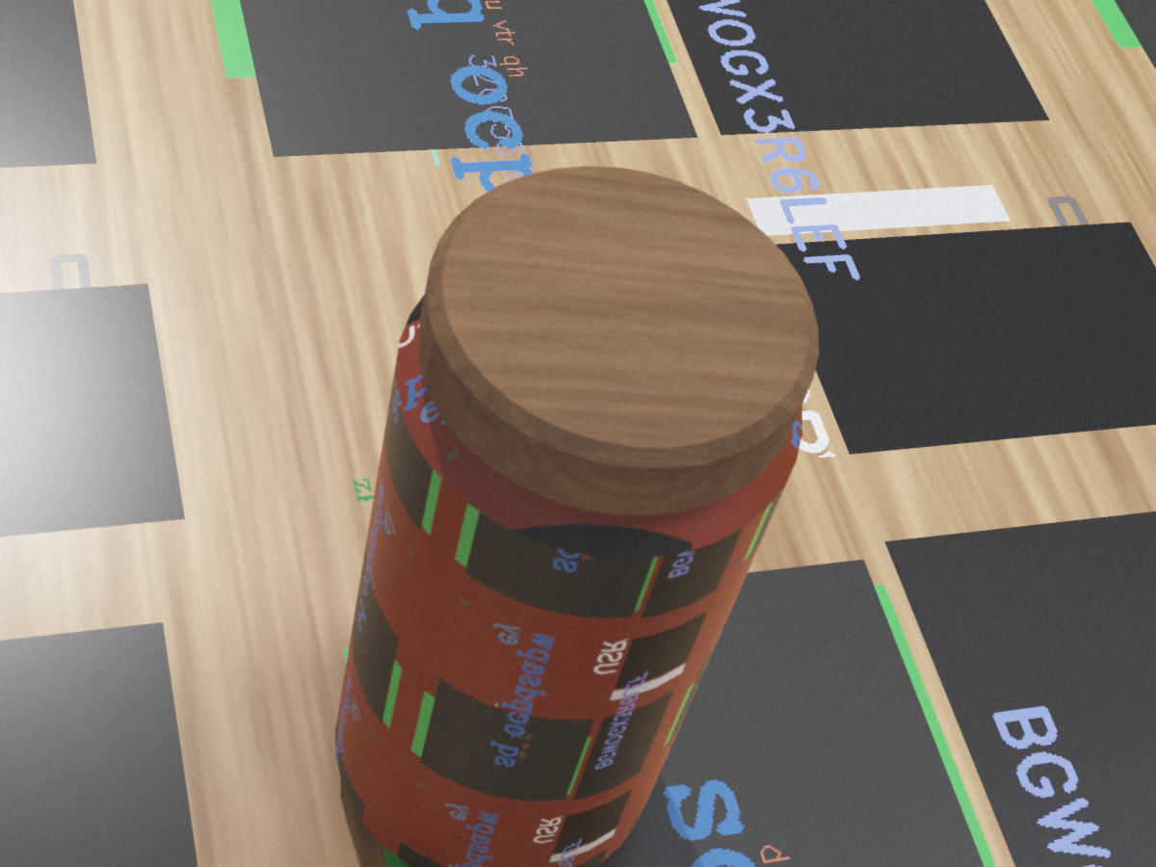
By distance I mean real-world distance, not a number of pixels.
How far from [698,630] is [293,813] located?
0.11m

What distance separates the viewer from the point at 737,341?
0.28 metres

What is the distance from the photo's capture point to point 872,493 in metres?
0.45

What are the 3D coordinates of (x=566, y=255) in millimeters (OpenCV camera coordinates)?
(-2, -26, 284)

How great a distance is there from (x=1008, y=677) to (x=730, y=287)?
0.17 meters

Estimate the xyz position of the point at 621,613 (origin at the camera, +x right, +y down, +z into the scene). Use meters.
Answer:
(0.006, 0.026, 0.290)

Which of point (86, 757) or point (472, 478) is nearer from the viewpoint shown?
point (472, 478)

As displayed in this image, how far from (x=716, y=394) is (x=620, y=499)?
0.02 m

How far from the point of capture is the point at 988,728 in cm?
41.2

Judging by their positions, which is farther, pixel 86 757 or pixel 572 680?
pixel 86 757

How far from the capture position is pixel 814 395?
0.46 metres

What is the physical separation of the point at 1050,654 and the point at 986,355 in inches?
3.34

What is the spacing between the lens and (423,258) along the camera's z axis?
0.47 m

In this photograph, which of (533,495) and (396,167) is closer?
(533,495)

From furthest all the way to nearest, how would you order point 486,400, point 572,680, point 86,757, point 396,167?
1. point 396,167
2. point 86,757
3. point 572,680
4. point 486,400

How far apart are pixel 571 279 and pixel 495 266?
0.01m

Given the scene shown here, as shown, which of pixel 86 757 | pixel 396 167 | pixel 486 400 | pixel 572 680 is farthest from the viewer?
pixel 396 167

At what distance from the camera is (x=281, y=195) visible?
47.0 cm

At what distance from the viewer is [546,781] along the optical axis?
0.33m

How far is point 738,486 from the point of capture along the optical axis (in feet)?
0.92

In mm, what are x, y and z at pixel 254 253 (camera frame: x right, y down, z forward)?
(-75, -42, 457)

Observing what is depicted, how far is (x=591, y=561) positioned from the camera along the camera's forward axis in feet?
0.91

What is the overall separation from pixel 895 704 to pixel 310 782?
0.404 ft
